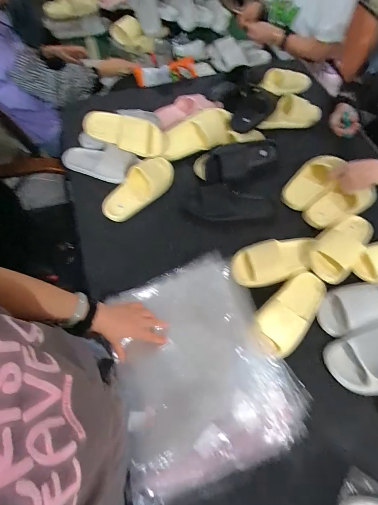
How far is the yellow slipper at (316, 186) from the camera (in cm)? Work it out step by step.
Edge pixels: (287, 206), (336, 157)
Real size across the view ~ 20.8 cm
Apparent size = sqrt((336 - 287)**2 + (206 - 157)**2) = 69 px
Focal length ~ 290 px
Depth = focal length * real size / apparent size = 290 * 20.8 / 69 = 87.4 cm
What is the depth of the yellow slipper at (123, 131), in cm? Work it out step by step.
Edge pixels: (83, 119), (164, 146)
Real size across the view ~ 27.0 cm
Apparent size = sqrt((164 - 83)**2 + (146 - 119)**2) = 85 px
Depth = focal length * real size / apparent size = 290 * 27.0 / 85 = 92.1 cm
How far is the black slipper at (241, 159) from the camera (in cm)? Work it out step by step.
Edge pixels: (205, 167), (277, 158)
Real size across the view ~ 22.1 cm
Apparent size = sqrt((277 - 205)**2 + (167 - 158)**2) = 73 px
Depth = focal length * real size / apparent size = 290 * 22.1 / 73 = 87.8 cm
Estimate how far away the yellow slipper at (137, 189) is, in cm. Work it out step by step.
Edge pixels: (103, 214), (171, 163)
Real size across the view ~ 24.9 cm
Apparent size = sqrt((171 - 103)**2 + (214 - 163)**2) = 85 px
Depth = focal length * real size / apparent size = 290 * 24.9 / 85 = 85.0 cm
